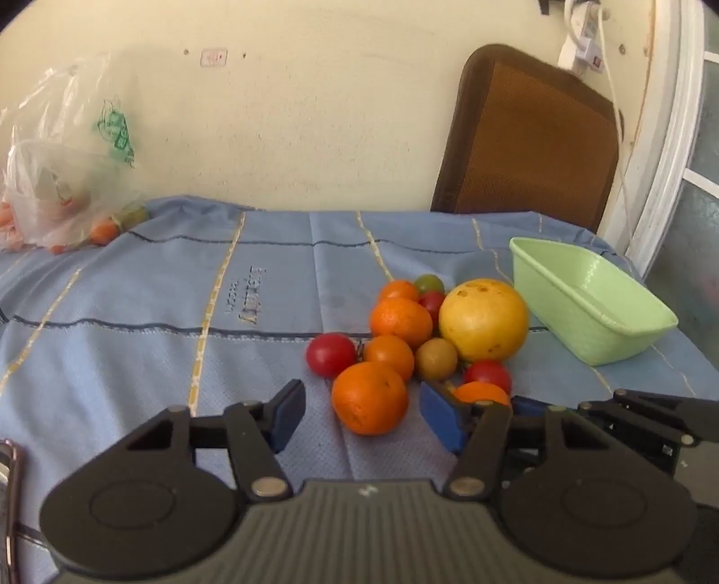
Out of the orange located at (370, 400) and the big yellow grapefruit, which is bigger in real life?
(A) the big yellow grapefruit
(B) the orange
(A)
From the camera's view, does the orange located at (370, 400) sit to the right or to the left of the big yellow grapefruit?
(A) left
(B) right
(A)
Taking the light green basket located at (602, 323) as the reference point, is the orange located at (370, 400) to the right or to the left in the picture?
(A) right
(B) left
(B)
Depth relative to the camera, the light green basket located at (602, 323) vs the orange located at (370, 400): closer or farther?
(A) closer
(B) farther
(B)
